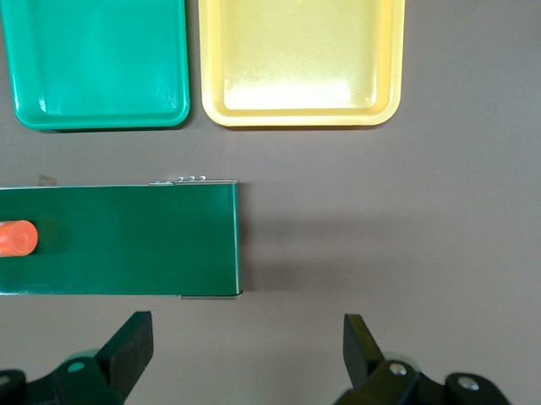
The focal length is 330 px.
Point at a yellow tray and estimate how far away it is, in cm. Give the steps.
Pixel: (286, 62)
Opposite edges: (201, 63), (401, 63)
Apparent size = 401 - 201 = 200 px
Actual size ≈ 26.4 cm
Depth = focal length · actual size / apparent size = 330 · 26.4 / 200 = 43.6 cm
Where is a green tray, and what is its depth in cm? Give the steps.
Pixel: (113, 240)
Opposite edges: (40, 238), (237, 238)
Apparent size = 237 - 40 = 197 px
Actual size ≈ 26.9 cm
Depth = focal length · actual size / apparent size = 330 · 26.9 / 197 = 45.1 cm
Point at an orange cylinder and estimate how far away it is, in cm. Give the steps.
Pixel: (18, 234)
Opposite edges: (19, 220), (19, 256)
Apparent size = 256 - 220 = 36 px
Actual size ≈ 4.5 cm
Depth = focal length · actual size / apparent size = 330 · 4.5 / 36 = 41.2 cm
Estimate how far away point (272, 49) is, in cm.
45.5
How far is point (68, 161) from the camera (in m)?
0.493
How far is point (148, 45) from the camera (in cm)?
46.1
